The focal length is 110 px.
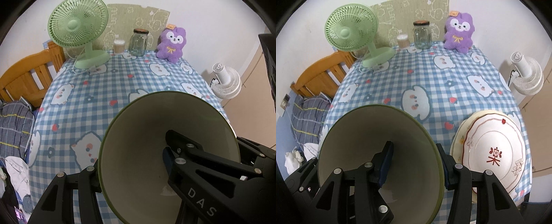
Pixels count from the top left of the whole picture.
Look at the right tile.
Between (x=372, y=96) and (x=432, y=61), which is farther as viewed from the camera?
(x=432, y=61)

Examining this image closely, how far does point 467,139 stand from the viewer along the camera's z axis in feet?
0.559

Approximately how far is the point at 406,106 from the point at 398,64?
0.220 metres

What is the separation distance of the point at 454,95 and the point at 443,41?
15.47 inches

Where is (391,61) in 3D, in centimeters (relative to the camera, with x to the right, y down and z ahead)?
(-9.2, -24.4, 40.4)

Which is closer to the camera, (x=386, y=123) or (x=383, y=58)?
(x=386, y=123)

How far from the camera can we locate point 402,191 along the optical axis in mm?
104

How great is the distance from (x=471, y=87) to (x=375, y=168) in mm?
334

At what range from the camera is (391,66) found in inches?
15.33

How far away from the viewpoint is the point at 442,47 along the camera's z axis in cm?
42.4

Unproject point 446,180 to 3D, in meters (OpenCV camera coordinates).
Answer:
(0.025, 0.045, 0.066)

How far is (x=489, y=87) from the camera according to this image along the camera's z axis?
0.924 feet

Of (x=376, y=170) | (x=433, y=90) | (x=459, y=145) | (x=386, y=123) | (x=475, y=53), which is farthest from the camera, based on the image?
(x=475, y=53)

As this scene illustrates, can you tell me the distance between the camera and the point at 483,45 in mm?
422

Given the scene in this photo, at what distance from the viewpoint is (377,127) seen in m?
0.109

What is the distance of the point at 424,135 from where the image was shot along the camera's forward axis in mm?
72

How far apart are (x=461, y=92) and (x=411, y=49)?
332 millimetres
